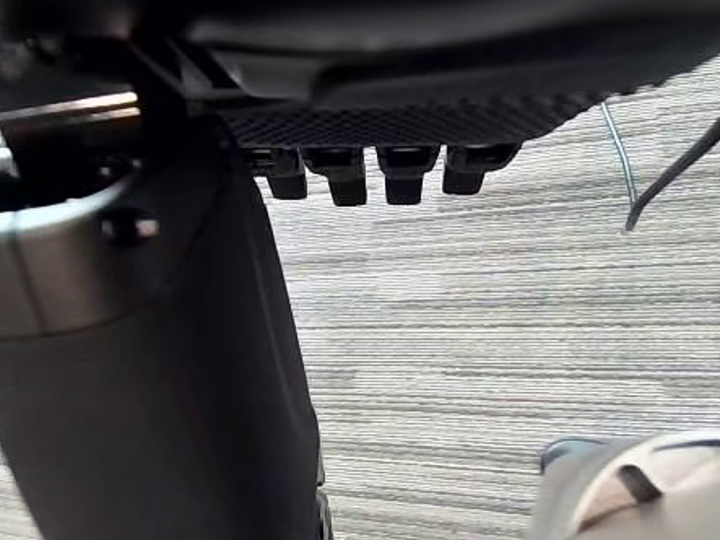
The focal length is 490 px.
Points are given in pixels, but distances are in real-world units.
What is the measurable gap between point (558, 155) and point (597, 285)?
0.168m

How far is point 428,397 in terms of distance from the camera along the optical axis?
0.594 m

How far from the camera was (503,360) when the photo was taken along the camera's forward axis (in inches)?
22.86

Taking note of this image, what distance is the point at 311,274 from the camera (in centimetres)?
66.4

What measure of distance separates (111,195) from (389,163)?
0.071 metres

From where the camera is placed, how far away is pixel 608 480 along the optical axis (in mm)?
163

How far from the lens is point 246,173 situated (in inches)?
2.46

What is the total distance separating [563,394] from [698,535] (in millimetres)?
444

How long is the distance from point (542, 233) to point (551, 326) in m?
0.112

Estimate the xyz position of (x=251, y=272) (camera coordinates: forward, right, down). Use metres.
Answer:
(0.056, -0.013, 0.000)

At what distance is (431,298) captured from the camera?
0.616m

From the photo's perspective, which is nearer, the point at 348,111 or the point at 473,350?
the point at 348,111

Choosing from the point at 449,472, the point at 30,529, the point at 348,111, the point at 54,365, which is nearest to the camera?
the point at 54,365

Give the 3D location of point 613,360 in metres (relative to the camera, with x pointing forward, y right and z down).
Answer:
(0.550, 0.282, 0.100)

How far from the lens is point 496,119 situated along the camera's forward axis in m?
0.071

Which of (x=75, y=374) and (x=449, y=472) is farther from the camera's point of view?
(x=449, y=472)

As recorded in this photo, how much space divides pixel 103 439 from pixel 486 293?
0.584m

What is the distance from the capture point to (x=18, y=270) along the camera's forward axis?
0.038 metres

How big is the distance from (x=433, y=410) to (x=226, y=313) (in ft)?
1.880

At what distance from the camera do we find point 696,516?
143 mm

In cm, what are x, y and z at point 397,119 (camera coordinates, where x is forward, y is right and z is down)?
(6.7, 0.5, -2.0)

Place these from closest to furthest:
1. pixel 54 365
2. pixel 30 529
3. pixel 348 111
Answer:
pixel 54 365 < pixel 348 111 < pixel 30 529

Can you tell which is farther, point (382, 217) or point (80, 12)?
point (382, 217)
